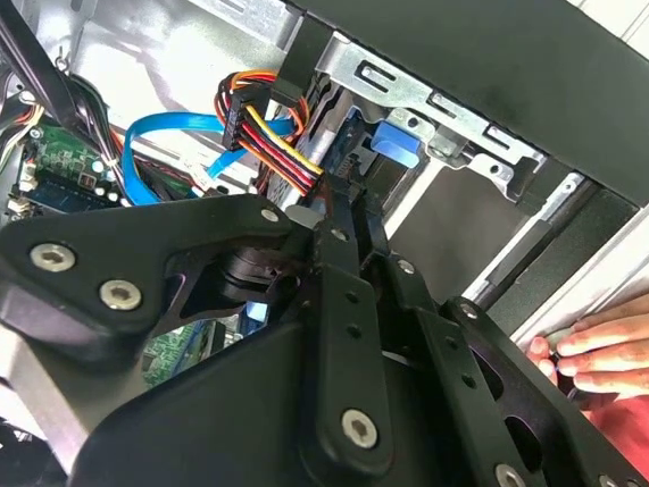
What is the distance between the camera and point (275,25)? 4.9 inches
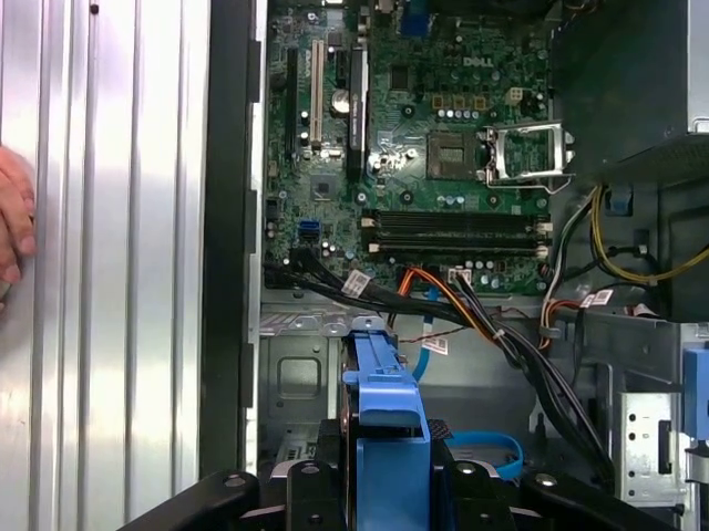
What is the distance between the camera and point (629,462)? 9.1 inches
